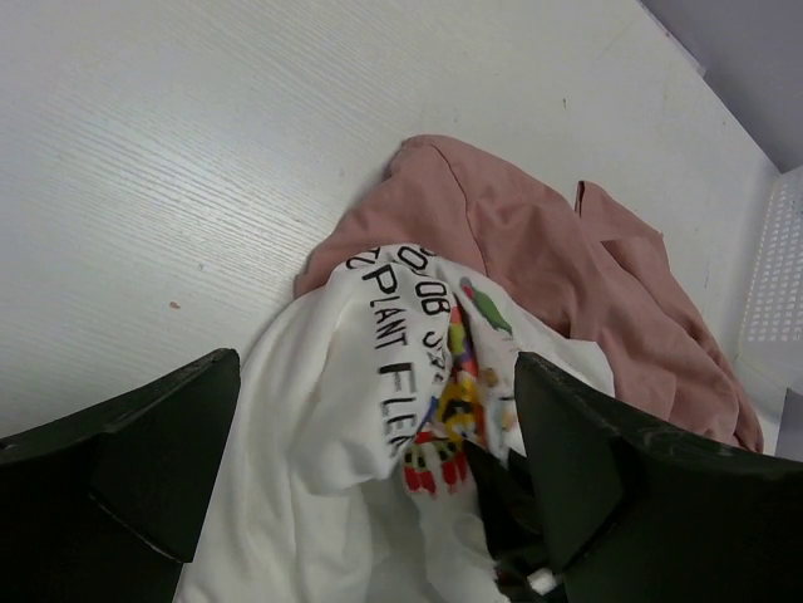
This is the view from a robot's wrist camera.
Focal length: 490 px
Along the tool axis, the cloth at (x=586, y=269) sits beyond the tool tip by 0.186 metres.
The side-to-side move that centers the gripper on the cloth at (x=586, y=269) is 0.156 metres right.
